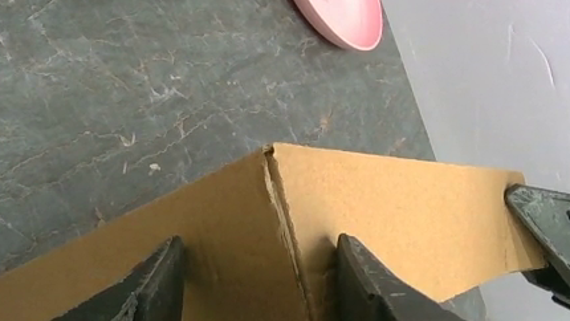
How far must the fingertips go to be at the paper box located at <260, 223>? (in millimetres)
19

